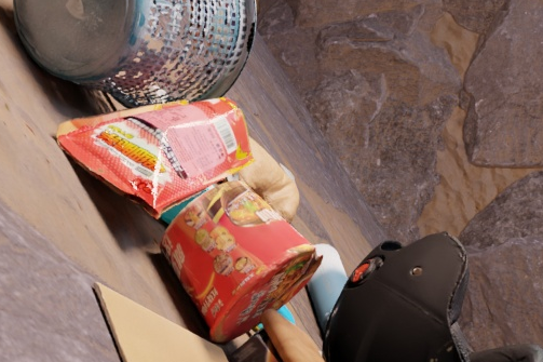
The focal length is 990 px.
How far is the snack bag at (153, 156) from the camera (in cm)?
97.8
